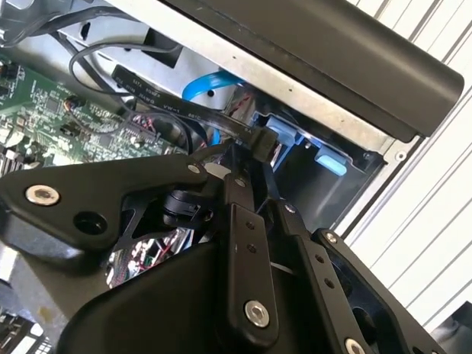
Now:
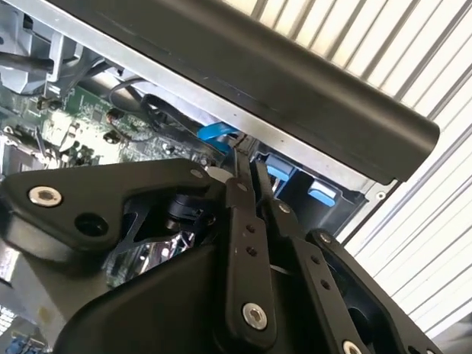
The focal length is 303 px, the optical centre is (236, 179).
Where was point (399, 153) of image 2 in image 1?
[423, 103]
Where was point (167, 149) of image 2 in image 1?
[136, 142]
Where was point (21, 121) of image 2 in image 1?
out of view
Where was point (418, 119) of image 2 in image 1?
[440, 65]
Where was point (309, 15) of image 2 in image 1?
out of view
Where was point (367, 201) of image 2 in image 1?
[386, 163]
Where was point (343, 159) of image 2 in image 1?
[360, 111]
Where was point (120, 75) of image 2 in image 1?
[84, 38]
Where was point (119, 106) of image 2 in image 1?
[79, 93]
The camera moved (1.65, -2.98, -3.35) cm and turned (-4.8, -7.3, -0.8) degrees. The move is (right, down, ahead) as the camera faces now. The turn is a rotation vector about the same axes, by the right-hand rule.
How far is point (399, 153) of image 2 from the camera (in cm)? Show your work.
Match in image 1: (423, 103)
Lens distortion: small
With the camera's turn undone = (423, 103) rotated by (4.8, 7.3, 0.8) degrees = (489, 70)
Parallax in x = 489 - 399 = 90 px
Pixels from centre = 489 - 236 = 253 px
Depth = (focal length * move right - pixels from centre * move ahead) / parallax = (303 * 1.65 - 253 * (-3.35)) / 90 = (499.95 - (-847.55)) / 90 = 1347.5 / 90 = 15.0 cm
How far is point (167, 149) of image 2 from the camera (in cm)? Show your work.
Match in image 1: (136, 142)
Lens distortion: small
With the camera's turn undone = (136, 142) rotated by (4.8, 7.3, 0.8) degrees = (177, 116)
Parallax in y = 116 - 149 = -33 px
Pixels from centre = 116 - 179 = -63 px
Depth = (focal length * move down - pixels from centre * move ahead) / parallax = (303 * (-2.98) - (-63) * (-3.35)) / (-33) = (-902.94 - 211.05) / (-33) = -1113.99 / (-33) = 33.8 cm
